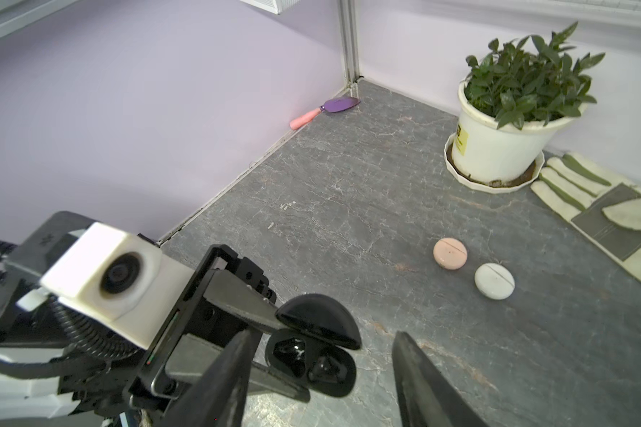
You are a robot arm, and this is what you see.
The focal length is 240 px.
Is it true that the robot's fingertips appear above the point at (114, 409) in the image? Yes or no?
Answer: Yes.
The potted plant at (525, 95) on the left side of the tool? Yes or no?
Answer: No.
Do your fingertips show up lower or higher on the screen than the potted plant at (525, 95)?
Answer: In the photo, the fingertips appear lower than the potted plant at (525, 95).
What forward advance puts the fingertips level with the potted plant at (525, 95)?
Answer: Around 0.308 metres forward.
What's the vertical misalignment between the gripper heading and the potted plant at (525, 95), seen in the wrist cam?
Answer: Moving 0.066 metres up aligns it.
